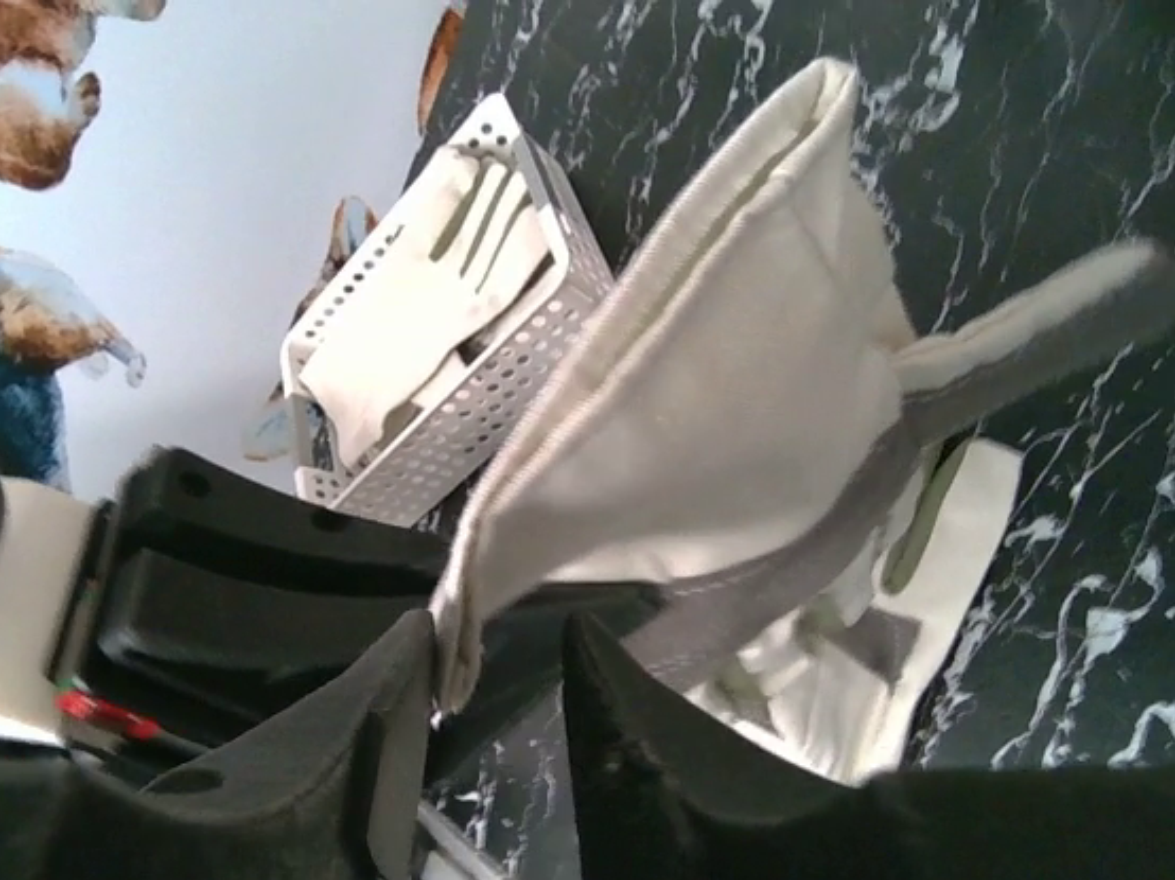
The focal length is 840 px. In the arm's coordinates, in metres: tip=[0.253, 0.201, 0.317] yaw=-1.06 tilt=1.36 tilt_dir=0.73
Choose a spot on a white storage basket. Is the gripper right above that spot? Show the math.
White storage basket: pixel (510, 365)
Where the gripper would land: (1010, 765)
Gap right in the image ~ -0.225 m
Gap up in the image ~ 0.264 m
Image right, in the arm's axes = (cos(yaw), sin(yaw)) = (cos(-1.06), sin(-1.06)) = (0.489, -0.872)
Image up, in the arm's axes = (-sin(yaw), cos(yaw)) = (0.872, 0.489)
Move = gap right * image right + gap up * image up = -0.225 * (0.489, -0.872) + 0.264 * (0.872, 0.489) = (0.120, 0.325) m
Target = tip + move = (0.253, 0.201) + (0.120, 0.325) = (0.373, 0.526) m
Length of the move = sqrt(0.120**2 + 0.325**2) = 0.346 m
Lined up (within 0.02 m)? 0.346 >= 0.02, so no
